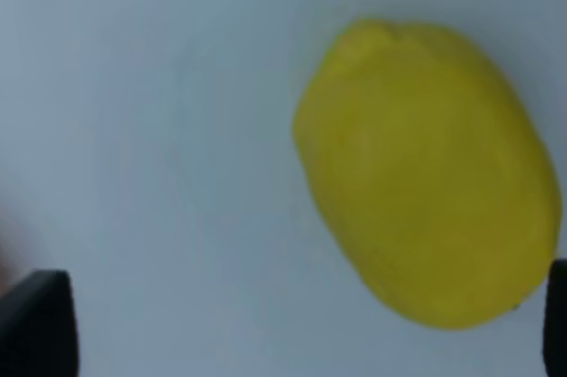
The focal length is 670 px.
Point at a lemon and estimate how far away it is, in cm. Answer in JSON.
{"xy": [429, 179], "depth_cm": 15.9}
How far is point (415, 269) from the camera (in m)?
0.16
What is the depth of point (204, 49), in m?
0.20
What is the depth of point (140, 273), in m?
0.22
